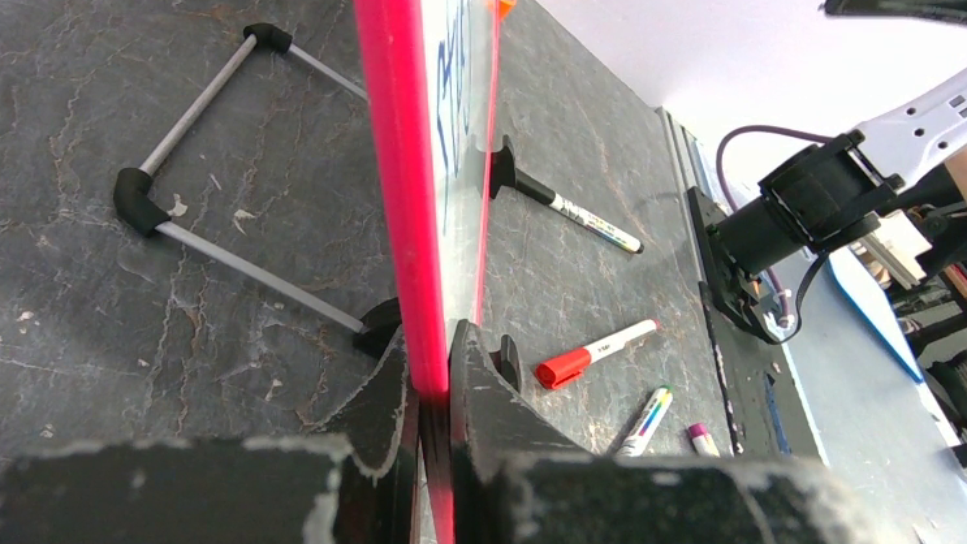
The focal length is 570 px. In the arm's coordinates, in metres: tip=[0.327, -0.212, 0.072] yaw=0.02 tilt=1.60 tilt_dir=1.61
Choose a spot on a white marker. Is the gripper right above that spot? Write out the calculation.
White marker: at (564, 366)
Going straight down, the gripper lands at: (324, 433)
Gap right in the picture ≈ 0.120 m
Gap up in the picture ≈ 0.064 m
Picture right, in the arm's axes = (cos(yaw), sin(yaw)) = (cos(0.02), sin(0.02)) = (1.000, 0.020)
Picture up, in the arm's axes = (-sin(yaw), cos(yaw)) = (-0.020, 1.000)
Move = gap right × picture right + gap up × picture up = 0.120 × (1.000, 0.020) + 0.064 × (-0.020, 1.000) = (0.119, 0.066) m
Target = tip + move = (0.327, -0.212) + (0.119, 0.066) = (0.446, -0.146) m
Distance to move = √(0.119² + 0.066²) = 0.136 m
Lined up (within 0.02 m)? 0.136 ≥ 0.02, so no
